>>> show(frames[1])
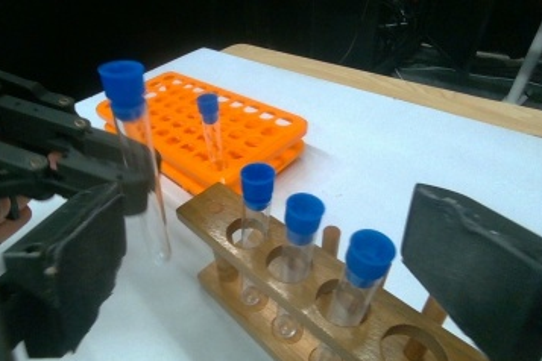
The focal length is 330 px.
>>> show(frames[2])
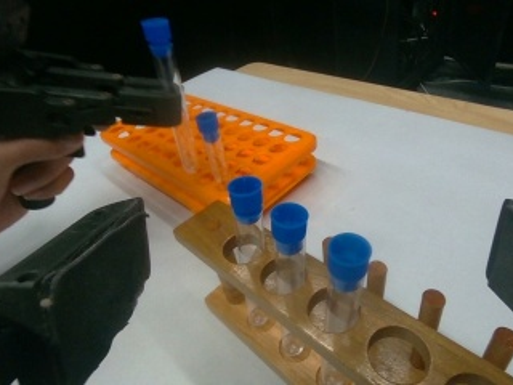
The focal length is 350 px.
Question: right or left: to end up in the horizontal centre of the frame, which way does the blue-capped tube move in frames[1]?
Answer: right

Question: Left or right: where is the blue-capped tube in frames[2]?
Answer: left

